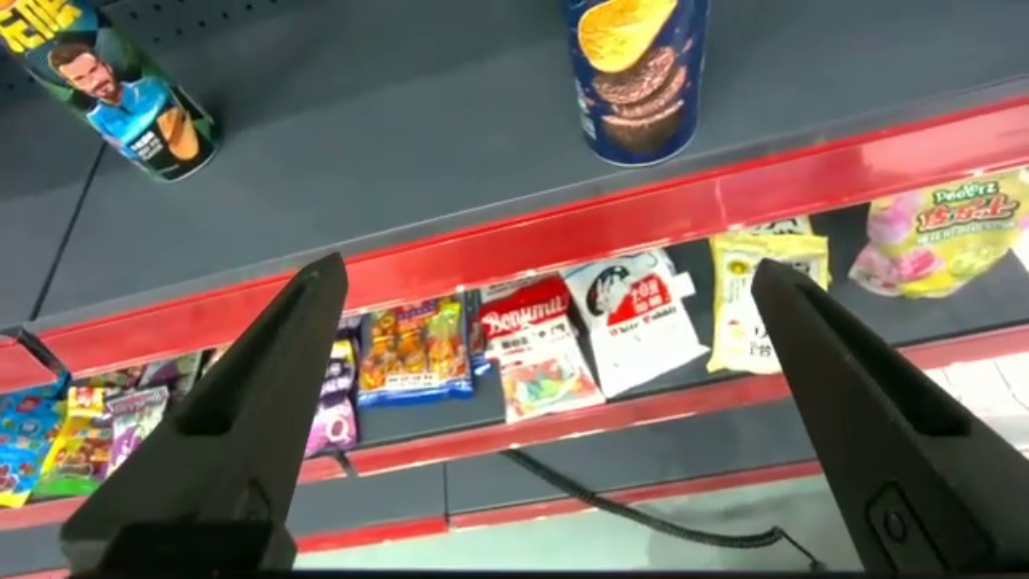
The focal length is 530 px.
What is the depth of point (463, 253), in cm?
31.0
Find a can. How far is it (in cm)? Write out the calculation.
Position in the image: (76, 55)
Edges: (74, 112), (136, 46)
Size in the image = √((136 − 74)² + (112 − 46)²) = 91 px
Real size ≈ 5.8 cm
Depth = focal length × real size / size in the image = 530 × 5.8 / 91 = 33.8 cm
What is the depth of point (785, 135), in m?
0.277
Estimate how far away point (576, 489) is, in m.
0.977
